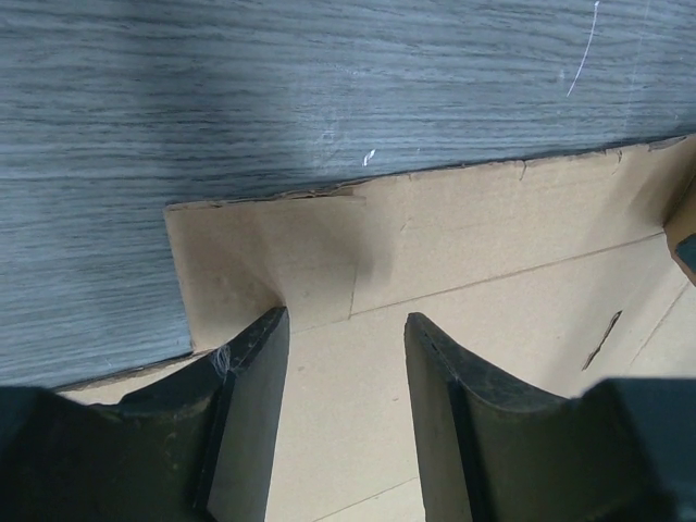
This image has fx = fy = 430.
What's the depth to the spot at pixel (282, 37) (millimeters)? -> About 103 mm
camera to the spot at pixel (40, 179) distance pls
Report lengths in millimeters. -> About 100 mm
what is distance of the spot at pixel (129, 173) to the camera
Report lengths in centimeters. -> About 10.7 cm
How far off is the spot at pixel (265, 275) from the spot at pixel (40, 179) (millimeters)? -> About 67 mm
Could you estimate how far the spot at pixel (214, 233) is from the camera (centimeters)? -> About 12.6 cm
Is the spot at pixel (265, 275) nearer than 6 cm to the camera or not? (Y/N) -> N
